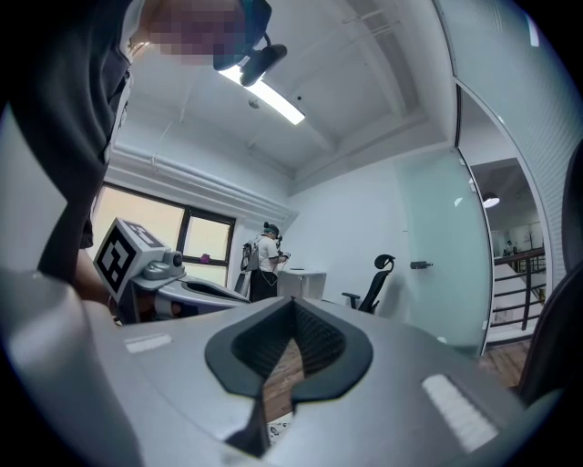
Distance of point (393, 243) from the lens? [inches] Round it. 55 inches
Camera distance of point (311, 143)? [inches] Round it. 96 inches
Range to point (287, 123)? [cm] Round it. 204 centimetres
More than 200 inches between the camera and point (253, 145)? nope
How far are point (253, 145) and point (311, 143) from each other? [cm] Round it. 118 centimetres
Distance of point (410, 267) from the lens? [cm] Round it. 121 centimetres
